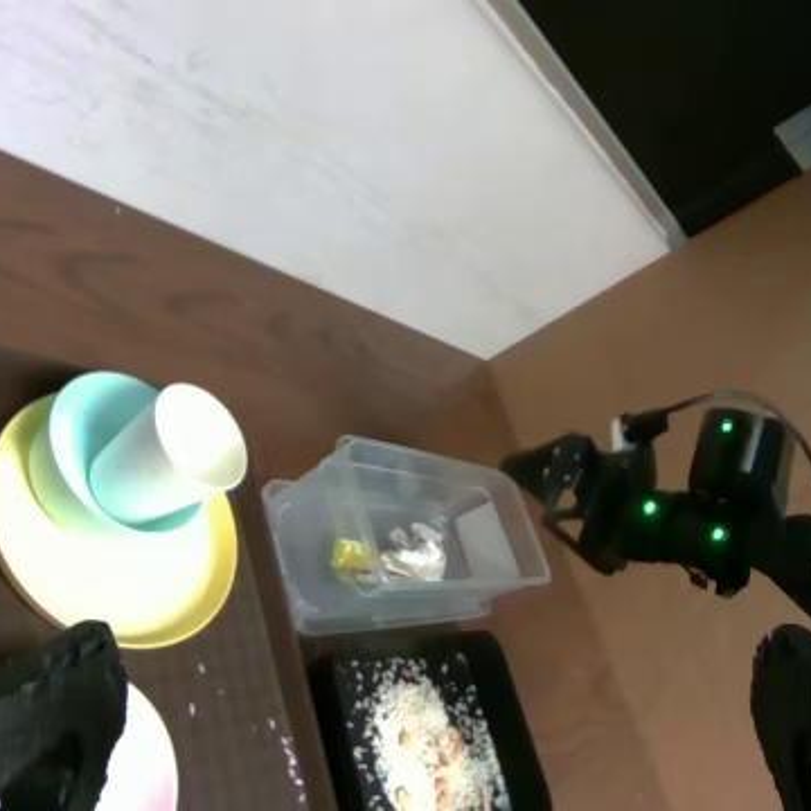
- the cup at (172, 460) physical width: 2.6 in.
